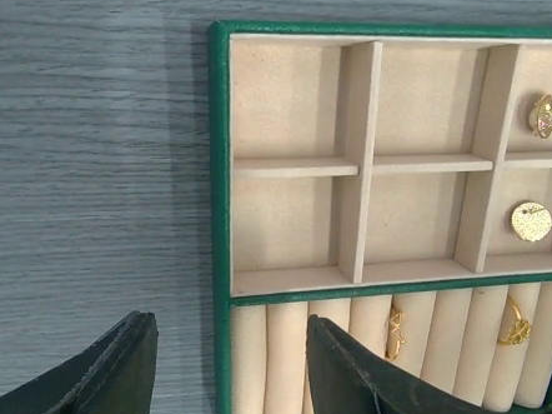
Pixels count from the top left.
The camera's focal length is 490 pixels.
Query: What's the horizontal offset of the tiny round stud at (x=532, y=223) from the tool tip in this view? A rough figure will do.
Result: 122 mm right
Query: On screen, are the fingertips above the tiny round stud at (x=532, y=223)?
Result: no
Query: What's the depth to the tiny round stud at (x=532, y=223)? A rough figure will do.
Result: 197 mm
